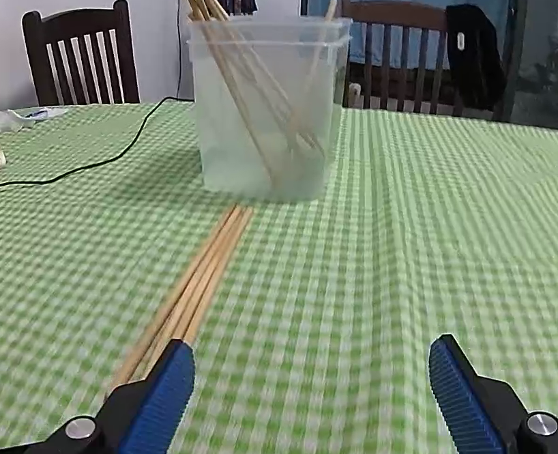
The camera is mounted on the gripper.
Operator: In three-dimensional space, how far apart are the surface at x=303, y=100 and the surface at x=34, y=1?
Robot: 105.0 centimetres
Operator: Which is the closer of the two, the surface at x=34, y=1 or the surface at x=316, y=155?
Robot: The surface at x=316, y=155
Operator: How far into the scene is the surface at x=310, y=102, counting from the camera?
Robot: 37.1 centimetres
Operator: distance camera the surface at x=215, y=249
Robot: 33.9 centimetres
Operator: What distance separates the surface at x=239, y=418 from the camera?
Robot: 20.7 centimetres
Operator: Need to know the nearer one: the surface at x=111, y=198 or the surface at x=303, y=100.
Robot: The surface at x=303, y=100
